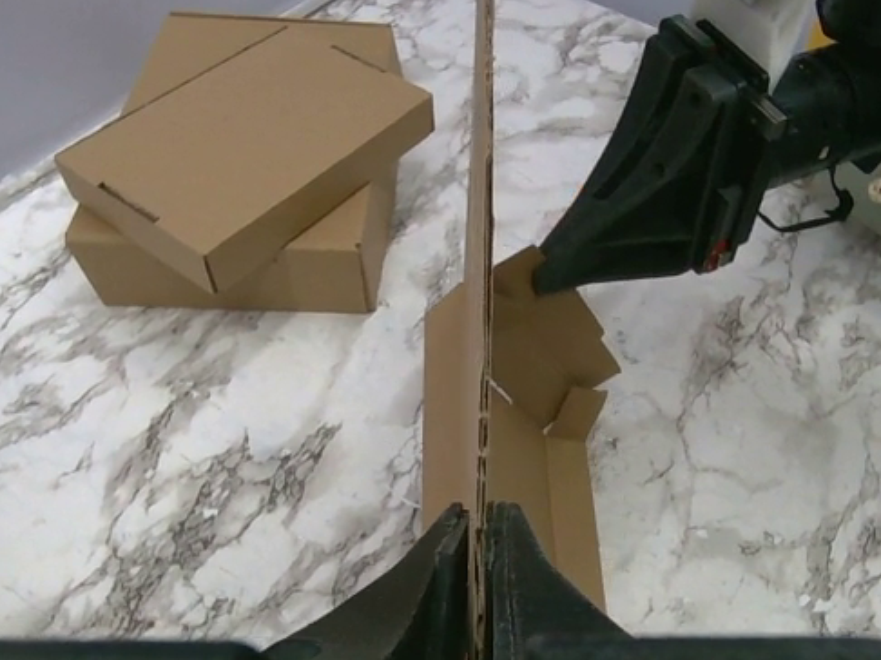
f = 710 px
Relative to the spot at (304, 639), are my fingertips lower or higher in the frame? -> higher
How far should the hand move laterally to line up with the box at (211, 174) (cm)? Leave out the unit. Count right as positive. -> -17.2
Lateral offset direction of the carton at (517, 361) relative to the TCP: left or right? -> right
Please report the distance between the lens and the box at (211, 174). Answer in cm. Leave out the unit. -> 42.3
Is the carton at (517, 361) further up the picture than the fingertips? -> yes
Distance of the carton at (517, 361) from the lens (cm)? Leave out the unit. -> 39.4
